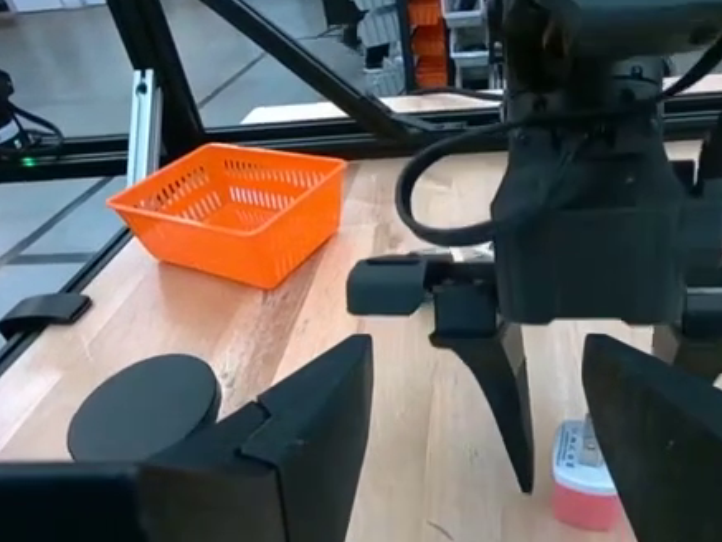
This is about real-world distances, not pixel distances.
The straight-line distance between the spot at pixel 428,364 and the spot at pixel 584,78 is 191 millimetres.
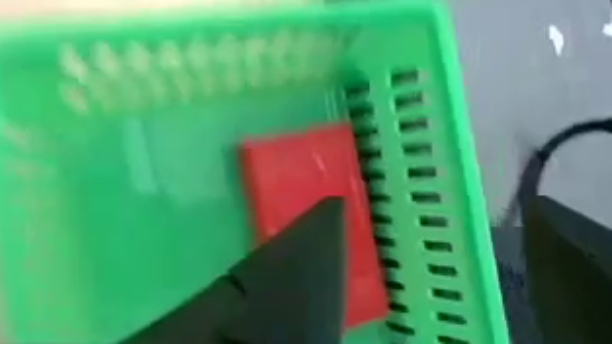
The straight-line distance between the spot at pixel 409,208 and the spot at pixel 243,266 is 110 millimetres.
